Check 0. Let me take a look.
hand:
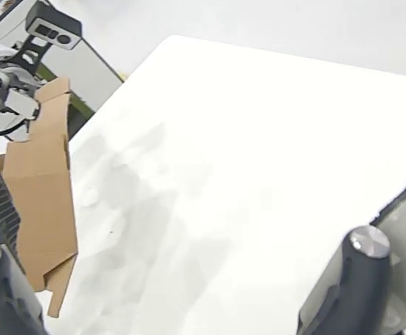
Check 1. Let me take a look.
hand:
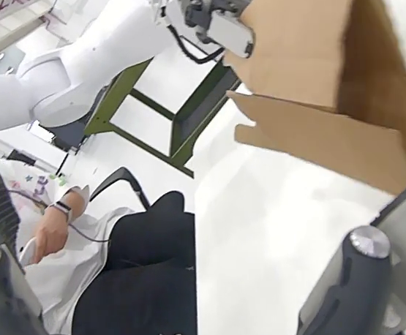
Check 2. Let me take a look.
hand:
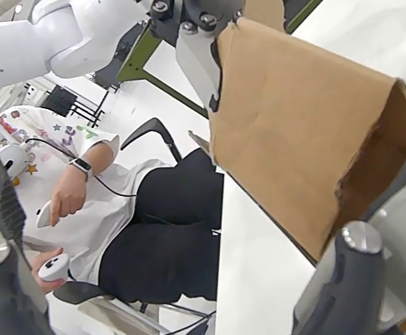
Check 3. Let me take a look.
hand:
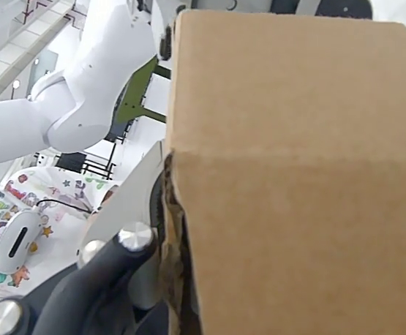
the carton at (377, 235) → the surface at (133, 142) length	173 inches
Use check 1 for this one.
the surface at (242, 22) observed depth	11 inches
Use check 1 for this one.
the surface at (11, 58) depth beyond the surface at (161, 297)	179 inches
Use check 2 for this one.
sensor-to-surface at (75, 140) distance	35 inches
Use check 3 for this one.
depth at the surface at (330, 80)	3 inches
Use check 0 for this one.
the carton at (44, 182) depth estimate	14 inches
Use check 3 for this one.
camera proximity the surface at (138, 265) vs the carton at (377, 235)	The carton at (377, 235)
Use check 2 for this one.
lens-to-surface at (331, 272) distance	3 inches
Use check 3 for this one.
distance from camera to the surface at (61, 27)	214 inches
